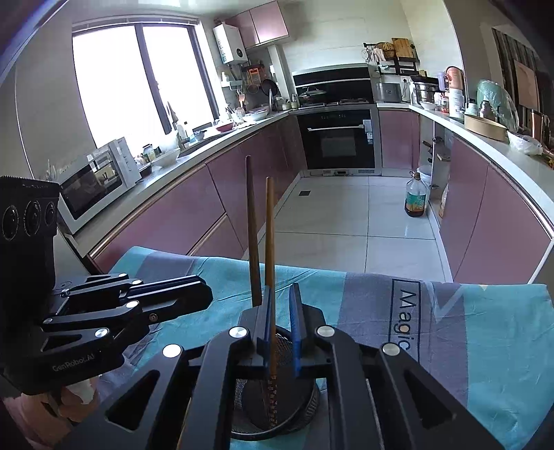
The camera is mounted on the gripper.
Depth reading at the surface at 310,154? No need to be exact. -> 7 feet
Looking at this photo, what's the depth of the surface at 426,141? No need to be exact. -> 4 feet
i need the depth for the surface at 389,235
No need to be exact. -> 4 feet
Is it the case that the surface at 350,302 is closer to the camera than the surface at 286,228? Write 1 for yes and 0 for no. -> 1
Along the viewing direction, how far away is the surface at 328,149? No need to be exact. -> 7 feet
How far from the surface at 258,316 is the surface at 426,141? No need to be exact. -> 6 feet
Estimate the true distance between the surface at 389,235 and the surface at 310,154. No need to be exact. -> 4 feet
